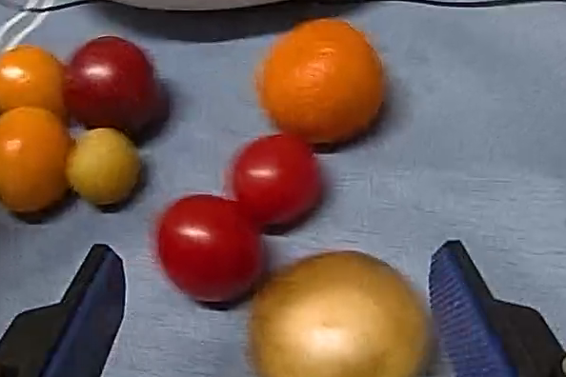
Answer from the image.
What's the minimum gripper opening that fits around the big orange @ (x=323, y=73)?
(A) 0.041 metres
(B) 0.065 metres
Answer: A
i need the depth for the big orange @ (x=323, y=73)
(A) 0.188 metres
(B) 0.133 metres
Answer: A
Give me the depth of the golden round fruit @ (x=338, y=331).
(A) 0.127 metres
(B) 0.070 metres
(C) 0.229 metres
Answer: A
